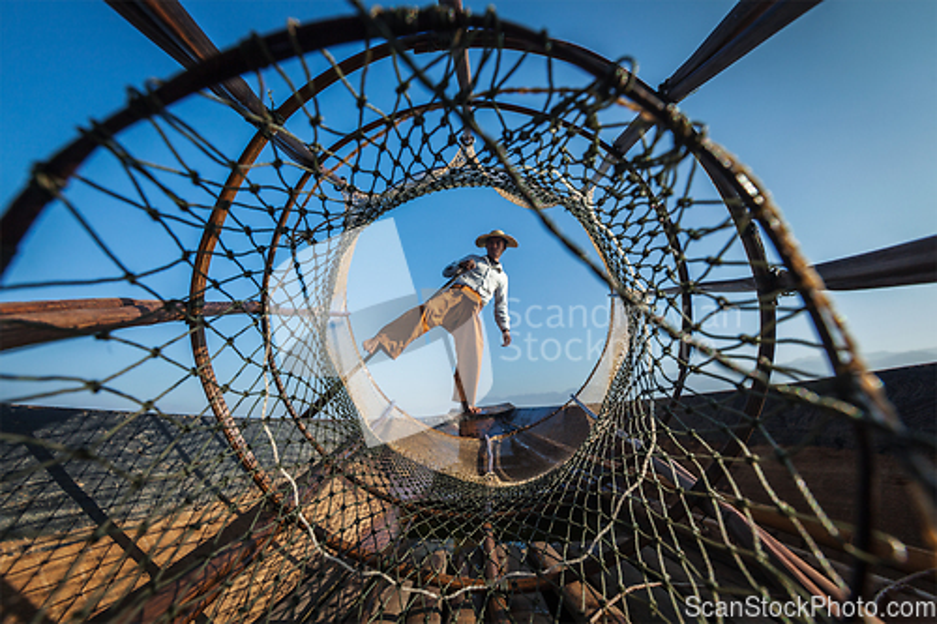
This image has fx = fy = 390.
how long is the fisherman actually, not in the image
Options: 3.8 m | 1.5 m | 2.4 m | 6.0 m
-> 1.5 m
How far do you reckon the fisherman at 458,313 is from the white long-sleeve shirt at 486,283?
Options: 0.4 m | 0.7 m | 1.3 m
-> 0.4 m
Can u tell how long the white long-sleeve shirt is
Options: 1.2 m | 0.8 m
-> 0.8 m
